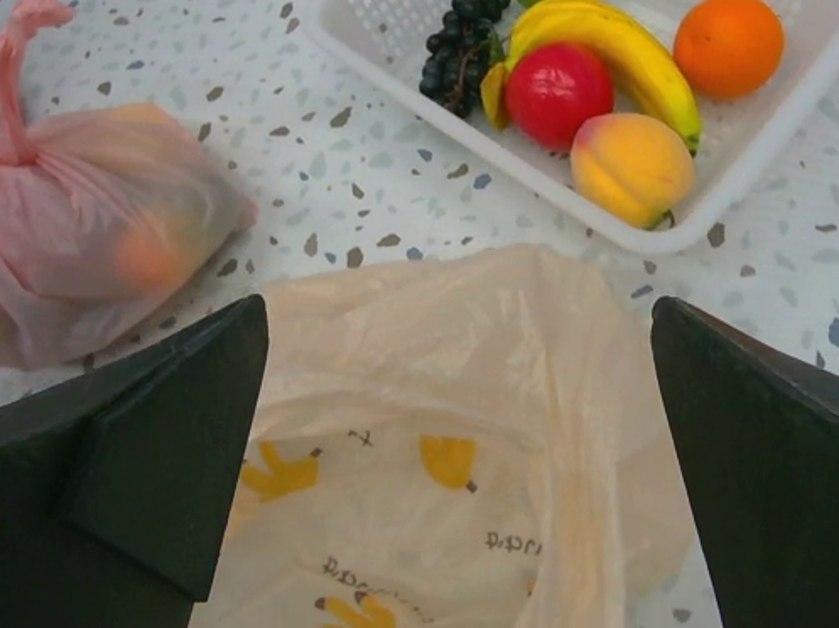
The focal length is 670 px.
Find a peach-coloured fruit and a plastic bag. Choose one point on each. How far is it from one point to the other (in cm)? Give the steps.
Peach-coloured fruit: pixel (632, 164), depth ~ 43.1 cm
Plastic bag: pixel (63, 227), depth ~ 43.7 cm
Difference in the image plane ~ 37.7 cm
Depth difference = 43.7 - 43.1 = 0.6 cm
Total distance = sqrt(difference in the image plane**2 + depth difference**2) = sqrt(37.7**2 + 0.6**2) = 37.7 cm
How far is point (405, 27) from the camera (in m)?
0.580
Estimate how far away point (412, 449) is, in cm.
41.6
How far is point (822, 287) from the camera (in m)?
0.454
